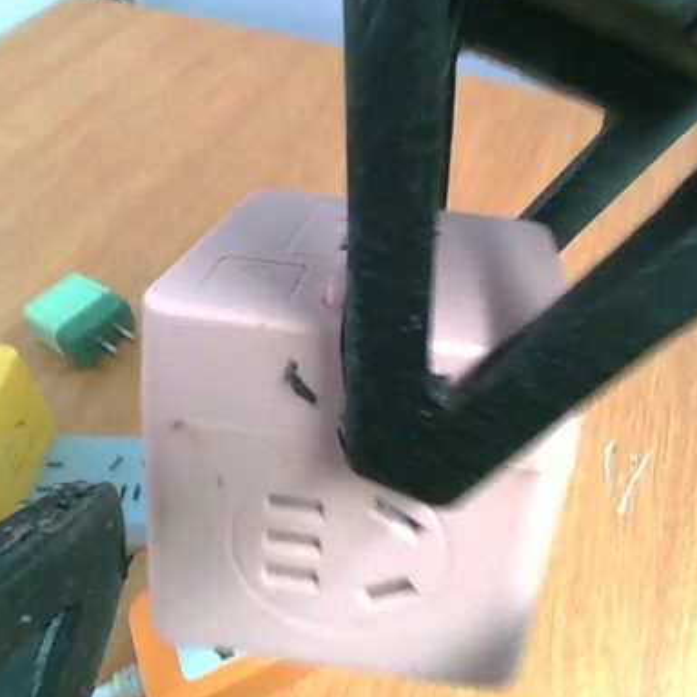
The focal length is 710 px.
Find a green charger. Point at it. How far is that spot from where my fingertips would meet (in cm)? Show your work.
Where the fingertips would meet: at (420, 525), depth ≈ 9.5 cm
Green charger: at (77, 316), depth ≈ 39.0 cm
Forward = object depth − fingertip depth = 39.0 − 9.5 = 29.5 cm
Right of the fingertips ≈ -18.7 cm
Down from the fingertips ≈ -1.0 cm
Straight-line distance = √(forward² + right² + down²) = √(29.5² + (-18.7)² + (-1.0)²) = 34.9 cm
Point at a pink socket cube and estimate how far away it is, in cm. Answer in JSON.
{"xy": [282, 556], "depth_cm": 9.9}
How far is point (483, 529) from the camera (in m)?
0.10
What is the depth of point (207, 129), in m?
0.57
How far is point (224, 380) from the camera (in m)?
0.09
